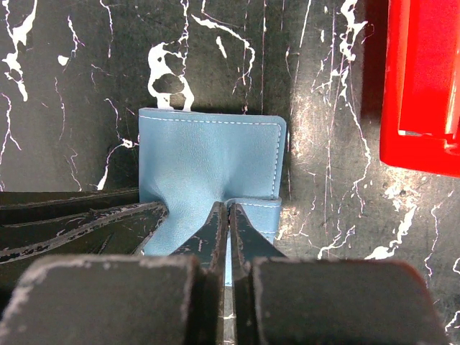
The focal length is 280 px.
- How far does the TCP still need to travel forward to reach the level of the blue cover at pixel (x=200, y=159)?
- 21 mm
- Are you pointing at the blue cover closely enough that the miss is under 10 mm?
- no
